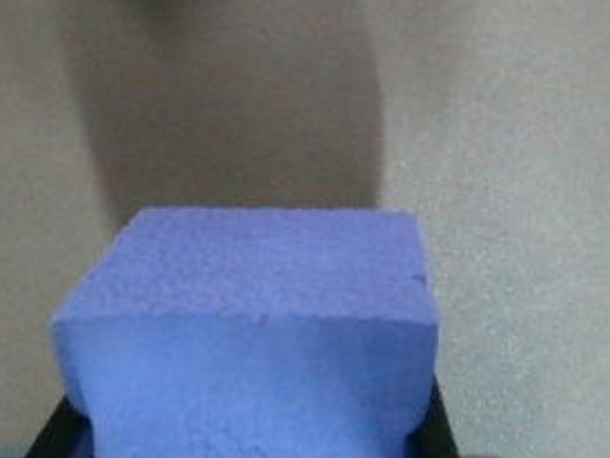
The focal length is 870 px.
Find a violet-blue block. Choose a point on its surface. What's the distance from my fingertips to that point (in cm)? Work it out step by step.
Where the fingertips would meet: pixel (257, 439), depth ≈ 16.4 cm
Violet-blue block: pixel (248, 350), depth ≈ 12.9 cm
Ahead = object depth - fingertip depth = 12.9 - 16.4 = -3.5 cm
Right of the fingertips ≈ 0.1 cm
Down from the fingertips ≈ -2.7 cm
Straight-line distance = sqrt(ahead^2 + right^2 + down^2) = sqrt((-3.5)^2 + 0.1^2 + (-2.7)^2) = 4.4 cm
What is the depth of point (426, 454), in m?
0.128
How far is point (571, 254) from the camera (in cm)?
21.6
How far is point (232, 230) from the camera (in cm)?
16.3
